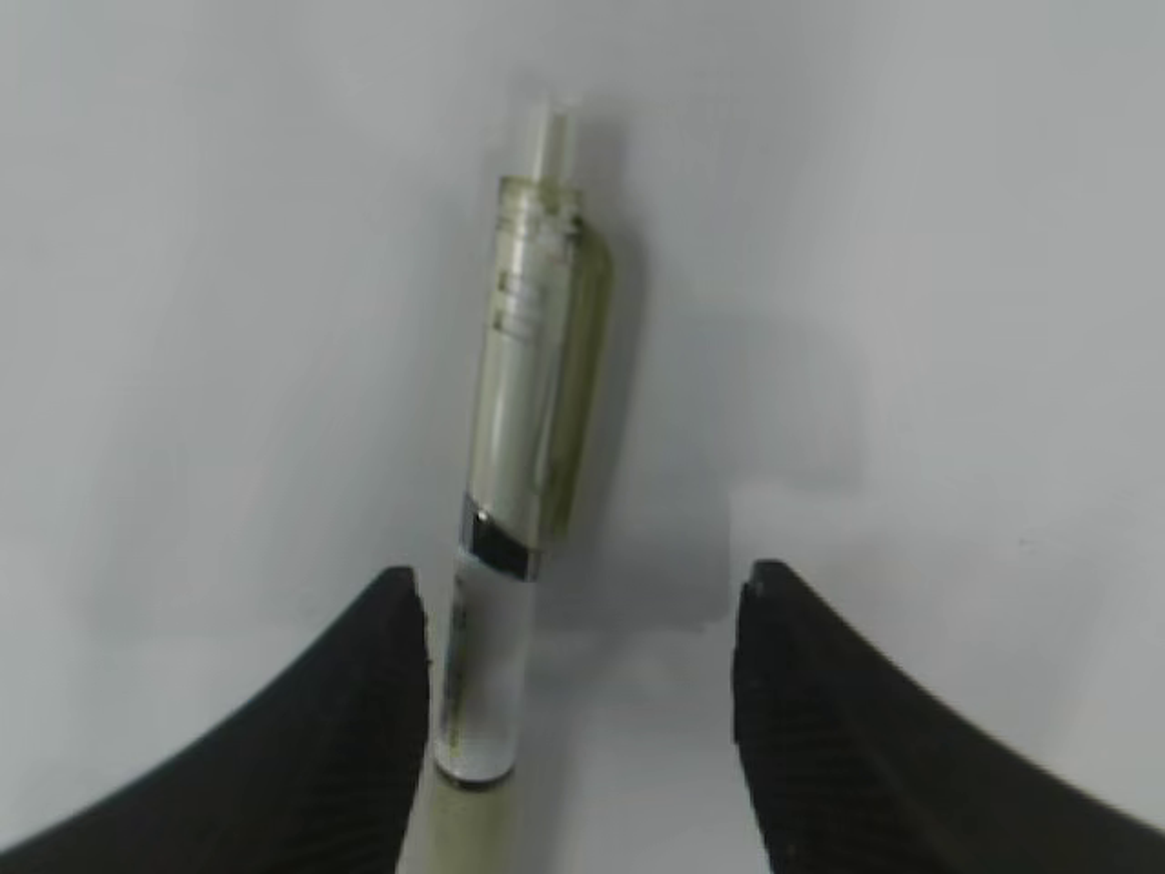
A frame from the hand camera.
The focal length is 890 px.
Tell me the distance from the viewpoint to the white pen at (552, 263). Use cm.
10.6 centimetres.
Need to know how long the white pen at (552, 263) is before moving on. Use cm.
9.2 centimetres.
